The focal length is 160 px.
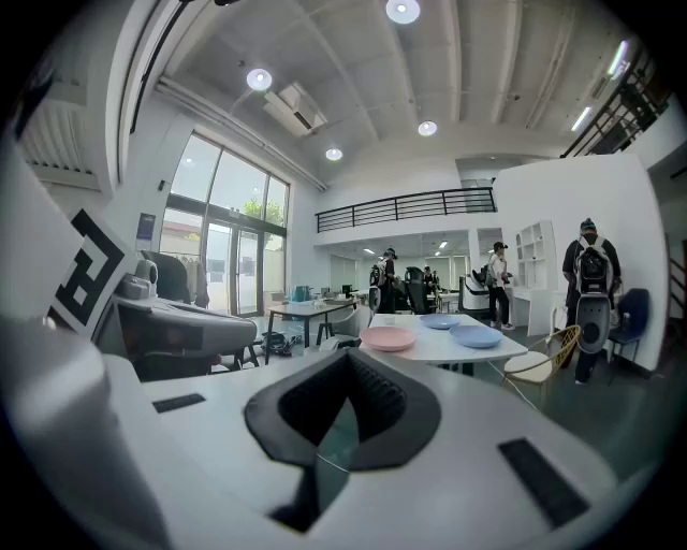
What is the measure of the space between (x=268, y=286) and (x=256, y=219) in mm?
1942

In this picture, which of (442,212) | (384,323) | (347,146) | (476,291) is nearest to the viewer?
(384,323)

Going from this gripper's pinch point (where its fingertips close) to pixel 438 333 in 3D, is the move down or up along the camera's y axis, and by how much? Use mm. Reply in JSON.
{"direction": "down", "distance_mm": 255}

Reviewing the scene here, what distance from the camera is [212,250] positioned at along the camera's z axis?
3.041m

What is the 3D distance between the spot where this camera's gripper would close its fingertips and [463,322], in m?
1.058

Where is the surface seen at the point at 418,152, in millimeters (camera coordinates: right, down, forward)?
(2327, -4038, 4482)

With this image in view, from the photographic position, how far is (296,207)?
518.5 cm

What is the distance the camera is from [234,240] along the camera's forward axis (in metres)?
3.553

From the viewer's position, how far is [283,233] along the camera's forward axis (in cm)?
499.4

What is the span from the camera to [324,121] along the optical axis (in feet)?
11.083

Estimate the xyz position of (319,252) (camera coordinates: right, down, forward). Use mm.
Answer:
(-1168, -752, 6323)

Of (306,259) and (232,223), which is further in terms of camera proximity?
(306,259)

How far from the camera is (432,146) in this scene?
4.252 m

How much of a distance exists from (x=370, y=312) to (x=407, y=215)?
436.6 cm

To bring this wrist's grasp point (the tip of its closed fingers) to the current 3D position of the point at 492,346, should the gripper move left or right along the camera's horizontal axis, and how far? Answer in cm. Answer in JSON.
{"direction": "right", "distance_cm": 58.3}

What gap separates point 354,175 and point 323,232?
8.035 feet

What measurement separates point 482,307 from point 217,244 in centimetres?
627.0

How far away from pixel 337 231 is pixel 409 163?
3404mm

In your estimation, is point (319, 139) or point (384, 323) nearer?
point (384, 323)

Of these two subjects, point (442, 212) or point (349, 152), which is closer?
point (442, 212)

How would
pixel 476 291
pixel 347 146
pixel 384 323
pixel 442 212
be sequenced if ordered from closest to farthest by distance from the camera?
1. pixel 384 323
2. pixel 476 291
3. pixel 442 212
4. pixel 347 146

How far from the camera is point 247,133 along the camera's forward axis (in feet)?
9.623

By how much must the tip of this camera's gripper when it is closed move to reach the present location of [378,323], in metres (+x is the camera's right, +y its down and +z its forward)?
(0.185, 0.260, 0.836)

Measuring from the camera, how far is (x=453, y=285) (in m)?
7.493

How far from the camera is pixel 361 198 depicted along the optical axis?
5426 millimetres

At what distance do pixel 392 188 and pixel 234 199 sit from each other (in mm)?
4704

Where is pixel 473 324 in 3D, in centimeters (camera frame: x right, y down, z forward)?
(73.4, 31.2, 79.0)
